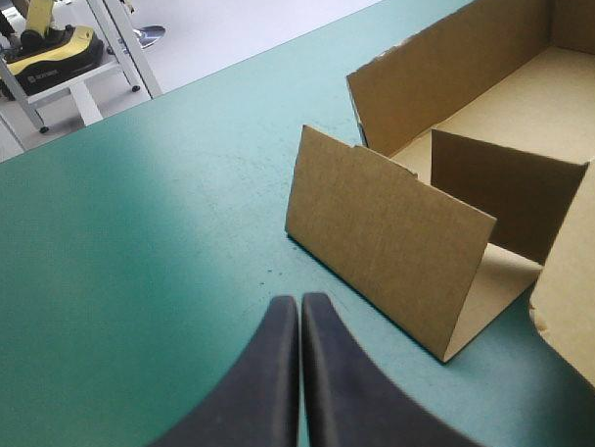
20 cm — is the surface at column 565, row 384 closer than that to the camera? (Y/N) N
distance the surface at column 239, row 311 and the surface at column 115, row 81 They're about 2.612 m apart.
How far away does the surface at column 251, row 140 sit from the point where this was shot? It's about 0.598 m away.
